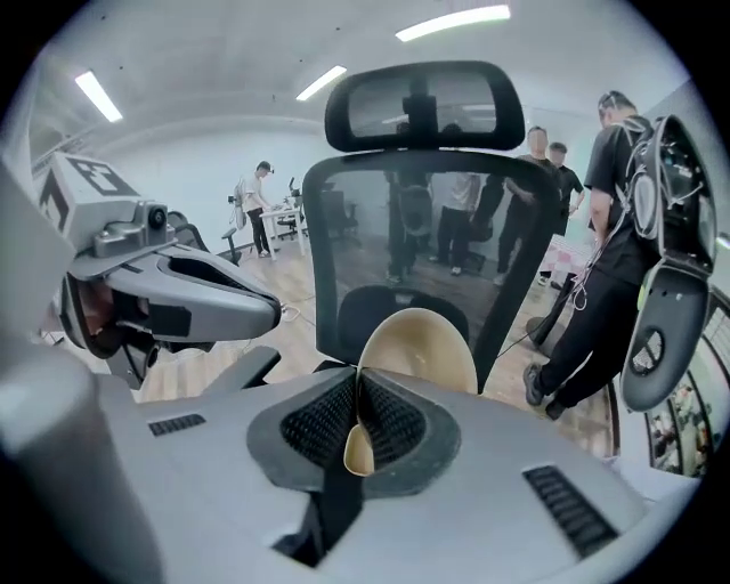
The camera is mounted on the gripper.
Prompt: Depth estimate for the spot at pixel x=280, y=136, please. Roughly is fine. Reply in plain English.
Response: The depth is 328 centimetres.

Prompt: What's the camera depth reading for the bowl? Roughly is fine. Reply in plain English.
Response: 14 centimetres.

Prompt: Depth reading at the spot at pixel x=277, y=265? Roughly is fine. Reply in plain English.
Response: It's roughly 273 centimetres from the lens.

